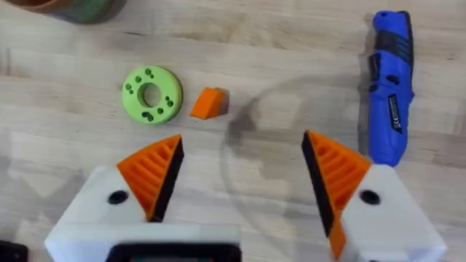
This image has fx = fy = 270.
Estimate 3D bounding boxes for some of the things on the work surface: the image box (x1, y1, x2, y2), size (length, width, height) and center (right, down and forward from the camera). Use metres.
1. orange plastic block: [190, 87, 225, 120], [0.039, 0.025, 0.092], [-0.030, -0.038, 0.363] m
2. blue cordless screwdriver: [368, 11, 414, 167], [0.198, 0.051, 0.044], [0.209, -0.056, 0.356] m
3. green plastic ring: [122, 66, 182, 124], [0.090, 0.084, 0.021], [-0.121, -0.055, 0.409] m

